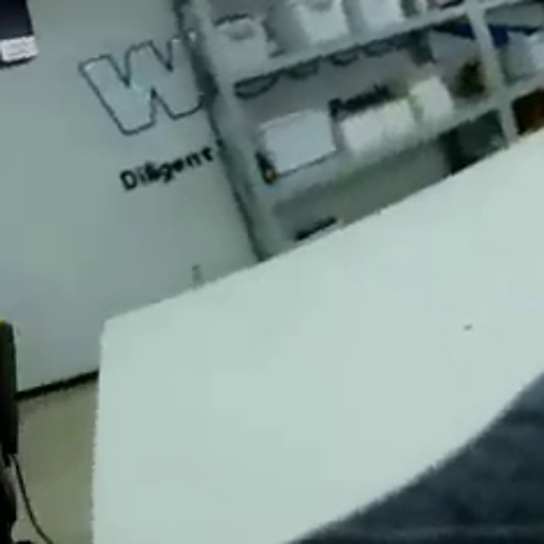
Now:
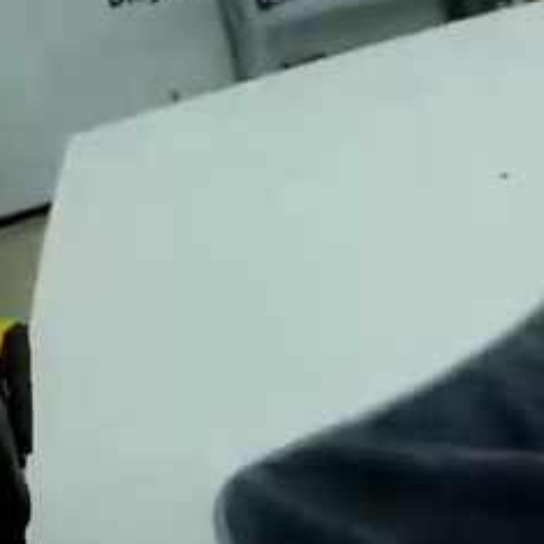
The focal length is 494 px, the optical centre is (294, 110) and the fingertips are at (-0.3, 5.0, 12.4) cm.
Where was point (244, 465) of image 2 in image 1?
out of view
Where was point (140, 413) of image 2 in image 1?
[191, 530]
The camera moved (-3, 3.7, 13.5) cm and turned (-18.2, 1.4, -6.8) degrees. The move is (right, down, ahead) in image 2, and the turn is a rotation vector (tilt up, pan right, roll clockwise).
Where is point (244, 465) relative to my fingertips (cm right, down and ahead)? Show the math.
In image 1: out of view, so can't triangulate
Depth: about 23.1 cm
Right of the camera: about -2.9 cm
Down from the camera: about 20.6 cm
From the fingertips = (right, down, depth) - fingertips = (-2.9, 20.6, 23.1) - (-0.3, 5.0, 12.4) = (-2.6, 15.6, 10.7) cm
Would closing now pinch that exact spot? no
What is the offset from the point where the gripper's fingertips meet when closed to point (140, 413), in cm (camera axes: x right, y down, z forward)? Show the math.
In image 1: (191, 530)
Lens distortion: too large to triangulate
Depth: about 27.7 cm
Right of the camera: about -10.4 cm
Down from the camera: about 20.5 cm
From the fingertips = (right, down, depth) - fingertips = (-10.4, 20.5, 27.7) - (-0.3, 5.0, 12.4) = (-10.1, 15.5, 15.3) cm
Would closing now pinch that exact spot? no
